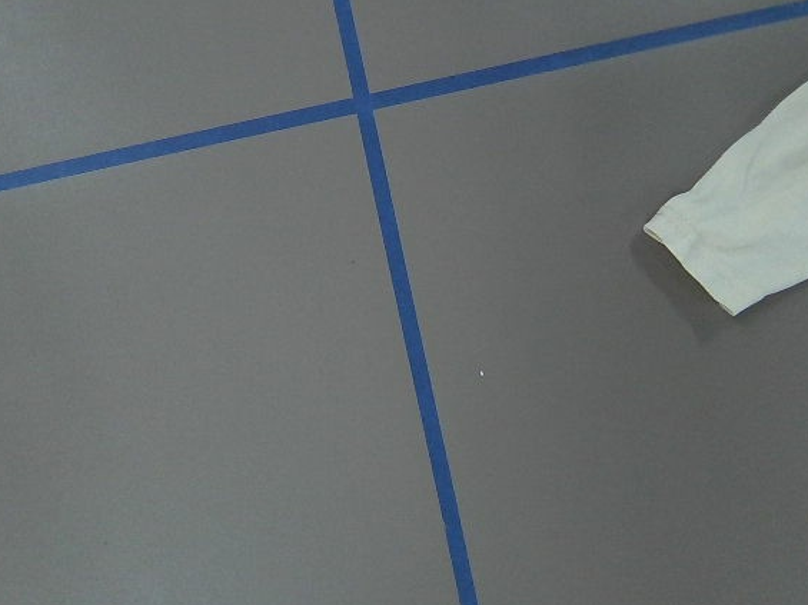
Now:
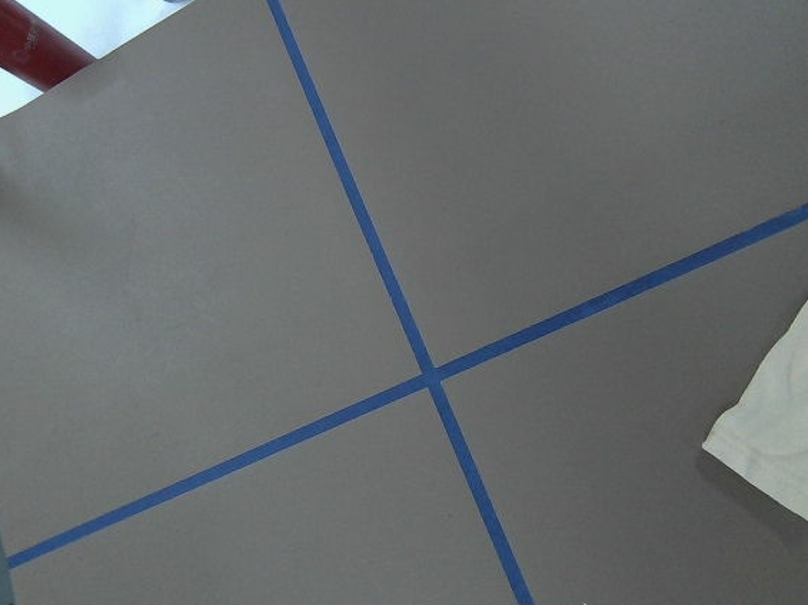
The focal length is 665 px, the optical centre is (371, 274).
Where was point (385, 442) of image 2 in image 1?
[291, 168]
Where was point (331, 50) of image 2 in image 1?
out of view
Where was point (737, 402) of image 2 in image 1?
[690, 188]
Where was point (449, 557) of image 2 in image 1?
[343, 305]
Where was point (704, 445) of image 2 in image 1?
[646, 225]
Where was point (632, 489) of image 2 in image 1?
[560, 262]
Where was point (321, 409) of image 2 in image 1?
[217, 116]
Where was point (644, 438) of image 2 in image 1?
[585, 210]
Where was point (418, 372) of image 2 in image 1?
[349, 95]
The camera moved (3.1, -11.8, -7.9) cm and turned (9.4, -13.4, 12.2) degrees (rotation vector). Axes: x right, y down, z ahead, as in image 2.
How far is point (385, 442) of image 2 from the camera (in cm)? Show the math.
Match in image 1: (291, 168)
Lens distortion: small
Corrected for the turn = (291, 168) rotated by (-9.4, 13.4, -12.2) degrees = (438, 280)
Shift in y = 280 - 442 = -162 px
Pixels from centre = 280 - 274 = 6 px
Depth = (focal length * move down - pixels from centre * move ahead) / shift = (665 * (-11.8) - 6 * (-7.9)) / (-162) = (-7847 - (-47.4)) / (-162) = -7799.6 / (-162) = 48.1 cm
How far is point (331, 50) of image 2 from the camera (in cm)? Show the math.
Match in image 1: out of view, so can't triangulate
Depth ~ 55.7 cm
